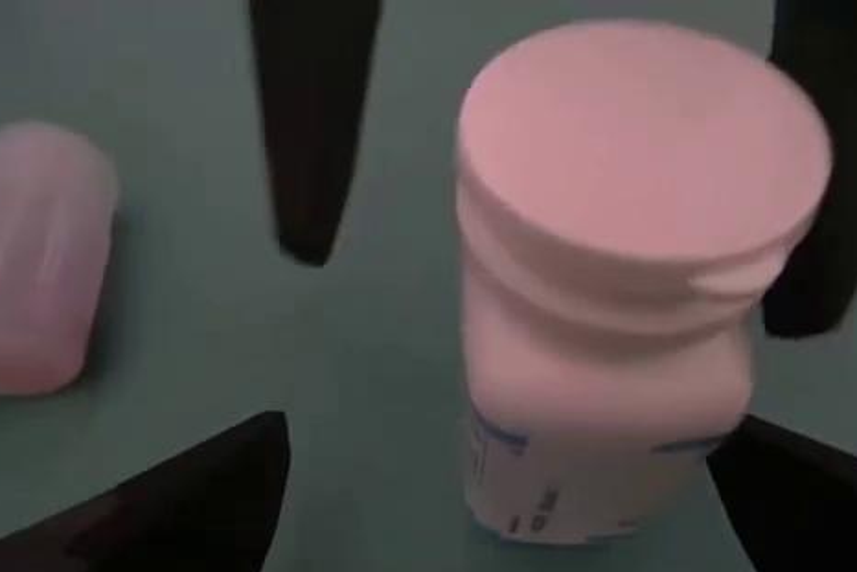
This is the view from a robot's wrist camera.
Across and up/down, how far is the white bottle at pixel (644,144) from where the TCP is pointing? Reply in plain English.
The move is 11 millimetres to the right and 53 millimetres up.
